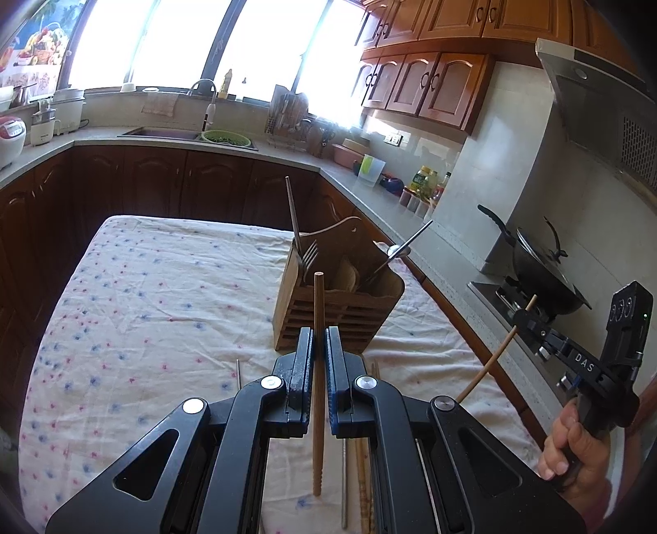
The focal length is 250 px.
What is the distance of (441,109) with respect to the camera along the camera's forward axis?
879mm

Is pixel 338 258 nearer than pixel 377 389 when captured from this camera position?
No

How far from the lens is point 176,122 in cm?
130.6

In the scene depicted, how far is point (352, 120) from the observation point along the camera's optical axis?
6.053 feet

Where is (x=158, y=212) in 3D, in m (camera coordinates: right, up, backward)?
(-0.853, 0.312, -1.161)

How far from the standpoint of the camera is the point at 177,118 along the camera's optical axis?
4.236 feet

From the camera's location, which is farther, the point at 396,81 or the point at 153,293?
the point at 396,81

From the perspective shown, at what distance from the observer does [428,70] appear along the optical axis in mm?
890

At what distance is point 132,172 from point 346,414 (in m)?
1.421

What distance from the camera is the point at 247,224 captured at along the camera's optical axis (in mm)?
1404

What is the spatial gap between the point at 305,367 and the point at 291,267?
0.737 feet

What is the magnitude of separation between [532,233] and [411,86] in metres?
0.959

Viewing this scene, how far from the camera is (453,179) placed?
0.910m

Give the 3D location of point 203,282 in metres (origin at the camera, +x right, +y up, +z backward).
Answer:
(-0.187, -0.022, -0.394)

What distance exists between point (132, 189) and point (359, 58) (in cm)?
186.6

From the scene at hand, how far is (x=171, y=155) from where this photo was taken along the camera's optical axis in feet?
3.334

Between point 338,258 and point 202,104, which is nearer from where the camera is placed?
point 338,258

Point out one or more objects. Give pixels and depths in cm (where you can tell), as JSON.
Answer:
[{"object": "sink", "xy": [164, 134]}, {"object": "fork", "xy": [308, 256], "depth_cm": 27.2}, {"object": "wooden utensil holder", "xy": [337, 306], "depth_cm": 30.9}, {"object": "wooden chopstick", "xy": [318, 431]}, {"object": "stove", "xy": [505, 306], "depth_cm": 58.1}, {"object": "spoon", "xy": [400, 250], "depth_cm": 34.5}]
